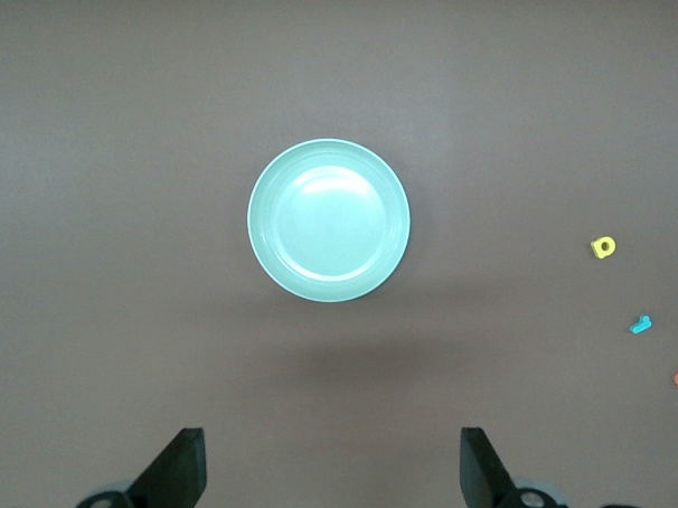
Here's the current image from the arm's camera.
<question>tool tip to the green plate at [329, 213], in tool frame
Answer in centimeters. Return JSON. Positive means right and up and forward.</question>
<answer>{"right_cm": -3.0, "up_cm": 10.4, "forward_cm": 38.9}</answer>
